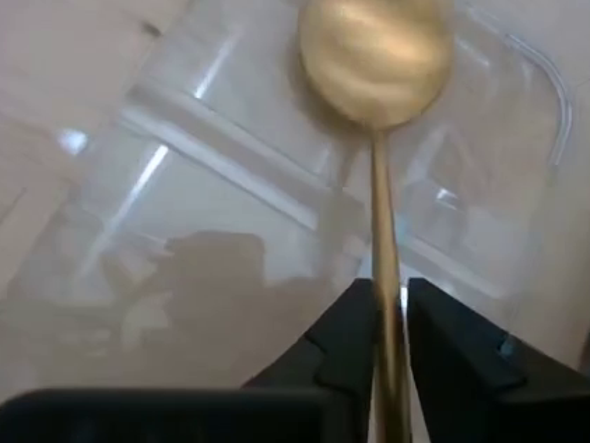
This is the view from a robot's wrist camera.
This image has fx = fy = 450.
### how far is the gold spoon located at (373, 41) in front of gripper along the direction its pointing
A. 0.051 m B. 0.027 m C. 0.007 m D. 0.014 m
A. 0.051 m

